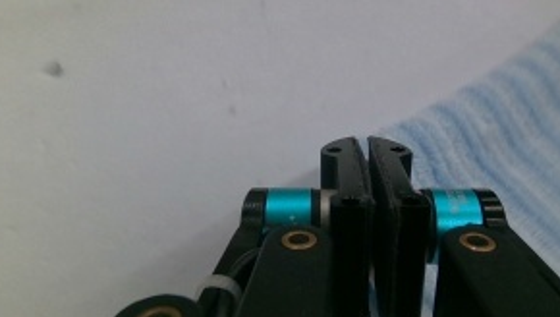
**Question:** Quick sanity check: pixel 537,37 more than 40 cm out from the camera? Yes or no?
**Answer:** no

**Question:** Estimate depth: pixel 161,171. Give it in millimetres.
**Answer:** Close to 127 mm.

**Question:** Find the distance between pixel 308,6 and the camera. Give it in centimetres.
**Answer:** Roughly 18.5 cm from the viewpoint.

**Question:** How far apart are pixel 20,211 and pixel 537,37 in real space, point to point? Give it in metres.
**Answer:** Close to 0.229 m.

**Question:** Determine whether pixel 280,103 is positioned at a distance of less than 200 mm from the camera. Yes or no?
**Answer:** yes

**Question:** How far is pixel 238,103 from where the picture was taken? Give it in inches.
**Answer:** Its depth is about 5.8 in.

